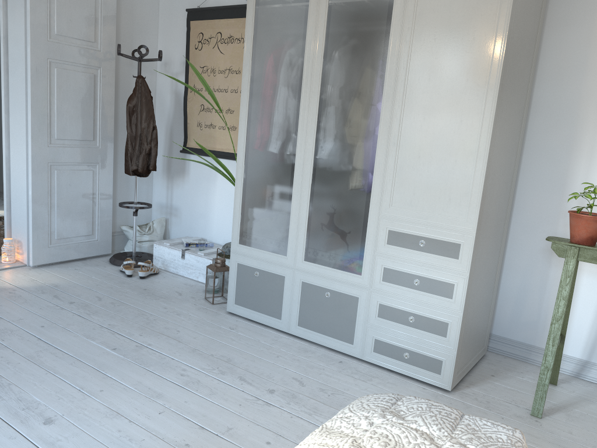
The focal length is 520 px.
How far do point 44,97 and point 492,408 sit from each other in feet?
11.2

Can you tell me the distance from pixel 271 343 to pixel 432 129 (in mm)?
1403

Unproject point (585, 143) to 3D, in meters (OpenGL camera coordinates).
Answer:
(1.48, 0.47, -2.67)

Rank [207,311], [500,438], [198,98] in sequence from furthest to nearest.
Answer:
[198,98] > [207,311] > [500,438]

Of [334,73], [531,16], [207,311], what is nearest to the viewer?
[531,16]

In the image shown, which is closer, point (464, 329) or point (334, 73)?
point (464, 329)

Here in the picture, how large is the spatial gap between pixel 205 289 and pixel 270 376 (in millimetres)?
1147

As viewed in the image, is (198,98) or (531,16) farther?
(198,98)

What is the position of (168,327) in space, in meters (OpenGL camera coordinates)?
(-0.74, -0.53, -2.92)

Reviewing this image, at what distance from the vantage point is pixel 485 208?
93.8 inches

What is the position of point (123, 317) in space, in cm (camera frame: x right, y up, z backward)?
(-102, -49, -301)

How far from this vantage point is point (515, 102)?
2471 millimetres

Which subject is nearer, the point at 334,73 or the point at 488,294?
the point at 488,294

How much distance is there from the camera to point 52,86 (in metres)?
3.63

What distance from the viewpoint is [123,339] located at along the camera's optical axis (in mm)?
2718

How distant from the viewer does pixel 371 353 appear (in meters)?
2.67

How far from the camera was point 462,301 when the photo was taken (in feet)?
7.78

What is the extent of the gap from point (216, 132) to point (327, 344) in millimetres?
2052

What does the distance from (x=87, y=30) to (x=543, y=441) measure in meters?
3.82

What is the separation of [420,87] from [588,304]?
4.85 feet

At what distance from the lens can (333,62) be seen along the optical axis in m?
5.39

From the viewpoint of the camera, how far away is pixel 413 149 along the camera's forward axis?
2.43 meters

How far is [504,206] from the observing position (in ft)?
8.79
